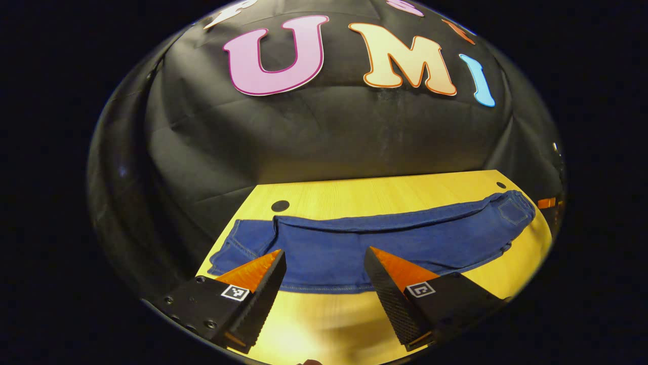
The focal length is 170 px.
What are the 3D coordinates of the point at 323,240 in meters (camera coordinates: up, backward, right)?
(-0.134, -0.329, -0.001)

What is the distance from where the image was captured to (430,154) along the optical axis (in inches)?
17.55

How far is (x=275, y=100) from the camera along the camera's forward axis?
379mm

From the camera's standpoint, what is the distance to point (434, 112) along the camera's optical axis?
0.36m

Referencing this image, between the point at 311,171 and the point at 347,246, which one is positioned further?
the point at 311,171

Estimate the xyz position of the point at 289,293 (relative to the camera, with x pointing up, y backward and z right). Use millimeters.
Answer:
(-217, -222, -61)

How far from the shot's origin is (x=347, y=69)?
1.024 feet

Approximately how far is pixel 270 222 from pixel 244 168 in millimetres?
260

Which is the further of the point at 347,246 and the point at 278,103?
the point at 278,103

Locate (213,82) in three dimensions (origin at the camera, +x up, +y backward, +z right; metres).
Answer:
(0.369, -0.321, -0.349)

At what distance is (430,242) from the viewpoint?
269mm

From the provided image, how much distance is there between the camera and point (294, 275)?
0.26m

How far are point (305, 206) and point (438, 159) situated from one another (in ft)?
1.57

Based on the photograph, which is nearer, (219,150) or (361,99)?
(361,99)

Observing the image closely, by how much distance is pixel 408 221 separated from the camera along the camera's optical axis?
1.052 ft

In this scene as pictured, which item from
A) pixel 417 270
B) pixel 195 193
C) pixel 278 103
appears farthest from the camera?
pixel 195 193

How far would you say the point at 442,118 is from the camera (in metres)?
0.37

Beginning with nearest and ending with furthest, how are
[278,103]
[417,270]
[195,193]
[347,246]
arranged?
[417,270], [347,246], [278,103], [195,193]

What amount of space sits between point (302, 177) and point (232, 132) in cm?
29.4

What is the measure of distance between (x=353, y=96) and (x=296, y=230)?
410 millimetres

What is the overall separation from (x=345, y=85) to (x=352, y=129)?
142mm

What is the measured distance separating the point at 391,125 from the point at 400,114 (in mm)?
48

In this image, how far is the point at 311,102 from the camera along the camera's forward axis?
381 millimetres
